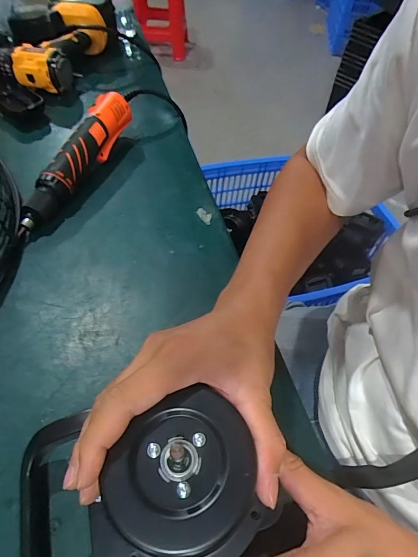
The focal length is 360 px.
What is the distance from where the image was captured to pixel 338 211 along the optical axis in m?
0.365

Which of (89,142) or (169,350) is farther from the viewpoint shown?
(89,142)

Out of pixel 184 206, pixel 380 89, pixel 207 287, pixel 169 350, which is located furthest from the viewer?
pixel 184 206

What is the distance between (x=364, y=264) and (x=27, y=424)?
0.922 m

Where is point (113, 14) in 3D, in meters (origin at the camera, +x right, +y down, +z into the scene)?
(-0.200, -0.550, 0.746)

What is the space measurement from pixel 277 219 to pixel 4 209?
30.4 cm

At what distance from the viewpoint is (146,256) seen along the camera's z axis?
0.405 m

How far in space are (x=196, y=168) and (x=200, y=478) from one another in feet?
1.338

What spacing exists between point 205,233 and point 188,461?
0.276m

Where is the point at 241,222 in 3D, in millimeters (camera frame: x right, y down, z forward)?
(101, -176, 1118)

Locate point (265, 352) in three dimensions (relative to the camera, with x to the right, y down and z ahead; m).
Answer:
(0.040, 0.052, 0.254)

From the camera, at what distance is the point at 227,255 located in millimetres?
412

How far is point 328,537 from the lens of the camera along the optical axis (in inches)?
8.07

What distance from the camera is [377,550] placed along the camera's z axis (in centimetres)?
19.9

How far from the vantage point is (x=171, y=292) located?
0.380 metres

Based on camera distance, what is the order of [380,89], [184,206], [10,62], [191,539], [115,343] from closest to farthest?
[191,539] → [380,89] → [115,343] → [184,206] → [10,62]

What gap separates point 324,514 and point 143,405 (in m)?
0.133

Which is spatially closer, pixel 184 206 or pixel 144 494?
pixel 144 494

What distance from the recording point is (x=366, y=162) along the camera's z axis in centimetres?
31.2

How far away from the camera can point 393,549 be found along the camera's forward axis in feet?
0.659

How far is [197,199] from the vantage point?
46.2cm

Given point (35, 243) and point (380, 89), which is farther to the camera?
point (35, 243)

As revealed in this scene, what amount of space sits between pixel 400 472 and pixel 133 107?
0.585 metres
